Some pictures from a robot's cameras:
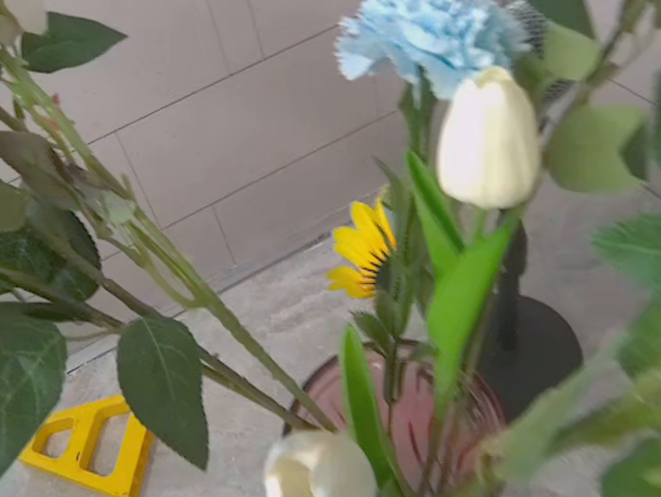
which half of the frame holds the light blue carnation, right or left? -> right
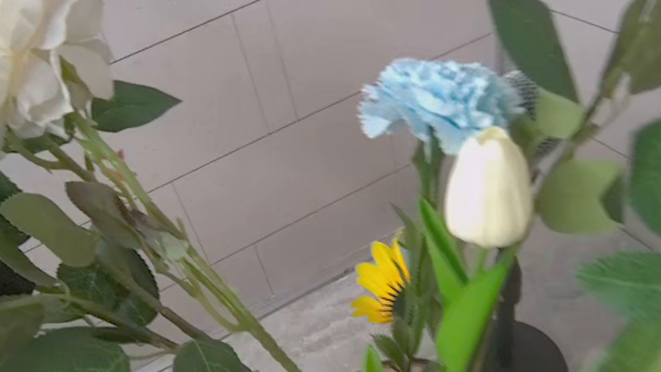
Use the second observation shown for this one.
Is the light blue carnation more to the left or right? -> right
